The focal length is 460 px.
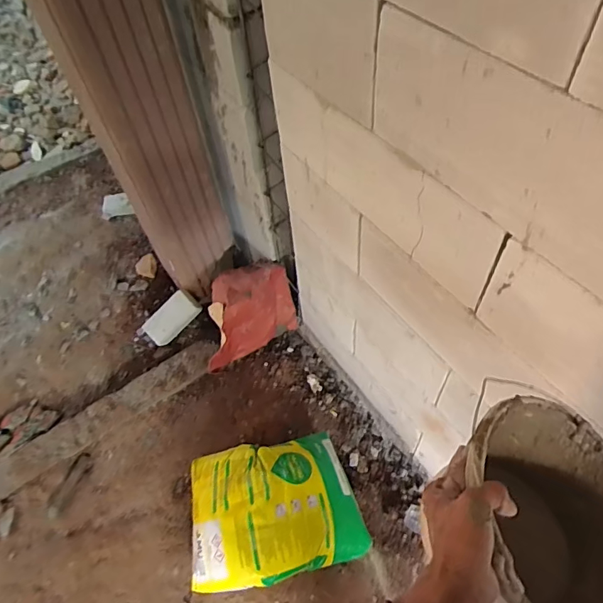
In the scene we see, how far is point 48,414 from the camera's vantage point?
164.6 cm

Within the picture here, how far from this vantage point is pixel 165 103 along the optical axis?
124.6 cm

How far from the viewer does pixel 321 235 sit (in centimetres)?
119.6

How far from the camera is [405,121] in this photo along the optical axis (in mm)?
683

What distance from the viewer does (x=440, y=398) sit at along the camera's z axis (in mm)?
1070

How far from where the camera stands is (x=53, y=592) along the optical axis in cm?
130.5

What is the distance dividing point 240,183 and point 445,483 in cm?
126.1

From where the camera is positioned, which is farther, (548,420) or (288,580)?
(288,580)

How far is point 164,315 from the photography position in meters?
1.756

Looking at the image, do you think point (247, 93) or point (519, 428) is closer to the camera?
point (519, 428)

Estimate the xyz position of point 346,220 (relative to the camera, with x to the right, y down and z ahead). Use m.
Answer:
(0.098, -0.178, 1.018)

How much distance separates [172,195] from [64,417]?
2.842 ft

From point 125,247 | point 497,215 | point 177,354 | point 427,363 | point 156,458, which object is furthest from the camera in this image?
point 125,247

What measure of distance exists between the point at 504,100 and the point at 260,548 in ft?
3.862

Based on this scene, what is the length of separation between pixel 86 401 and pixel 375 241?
128.2 cm

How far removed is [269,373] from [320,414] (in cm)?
24.0

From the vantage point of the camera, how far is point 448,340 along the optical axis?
0.916 m

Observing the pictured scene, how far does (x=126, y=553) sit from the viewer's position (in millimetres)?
1345

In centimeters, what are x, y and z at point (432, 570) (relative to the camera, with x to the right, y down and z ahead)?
(11.2, 23.1, 39.8)

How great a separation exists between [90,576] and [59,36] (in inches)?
55.17

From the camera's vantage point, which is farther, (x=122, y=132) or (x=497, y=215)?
(x=122, y=132)

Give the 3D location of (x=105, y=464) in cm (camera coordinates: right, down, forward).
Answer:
(-65.6, 54.4, 155.0)

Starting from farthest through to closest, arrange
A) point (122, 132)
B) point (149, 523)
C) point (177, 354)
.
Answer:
point (177, 354), point (149, 523), point (122, 132)
